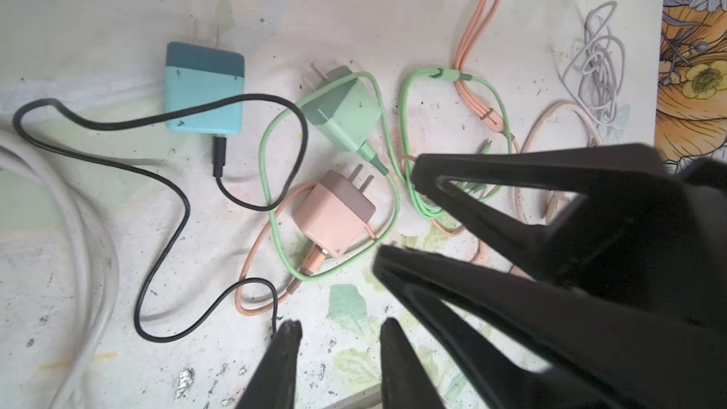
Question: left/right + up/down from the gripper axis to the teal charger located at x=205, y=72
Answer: left 7.3 cm; up 5.1 cm

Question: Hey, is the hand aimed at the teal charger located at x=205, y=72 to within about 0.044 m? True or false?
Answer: false

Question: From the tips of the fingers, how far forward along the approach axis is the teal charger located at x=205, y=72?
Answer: 11.5 cm

